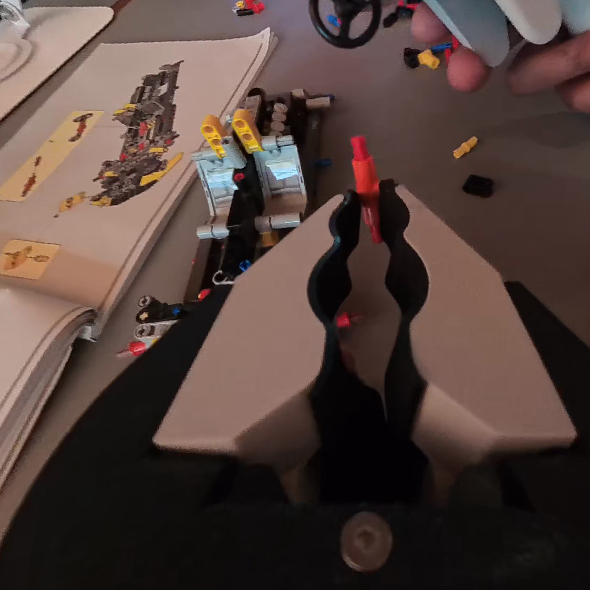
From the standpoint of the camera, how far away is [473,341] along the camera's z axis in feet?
0.256

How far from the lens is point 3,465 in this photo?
0.229 metres

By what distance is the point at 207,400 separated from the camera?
0.251 feet

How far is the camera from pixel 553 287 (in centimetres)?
17.5

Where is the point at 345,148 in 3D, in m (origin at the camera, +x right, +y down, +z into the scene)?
(0.035, -0.094, 0.259)

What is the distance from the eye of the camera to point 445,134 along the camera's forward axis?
0.237 metres

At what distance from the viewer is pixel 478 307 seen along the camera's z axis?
3.34 inches

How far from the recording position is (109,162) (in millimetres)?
325

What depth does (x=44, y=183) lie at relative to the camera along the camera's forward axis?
13.16 inches

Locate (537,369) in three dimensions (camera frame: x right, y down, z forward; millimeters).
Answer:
(44, 13, 71)

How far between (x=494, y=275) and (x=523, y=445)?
0.042 metres

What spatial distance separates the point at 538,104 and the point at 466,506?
254mm

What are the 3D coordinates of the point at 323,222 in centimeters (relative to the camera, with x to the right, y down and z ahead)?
(0.9, -2.0, 11.6)

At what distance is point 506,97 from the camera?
0.772 feet

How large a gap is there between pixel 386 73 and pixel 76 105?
26.5cm

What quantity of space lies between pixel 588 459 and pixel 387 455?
12.0 cm
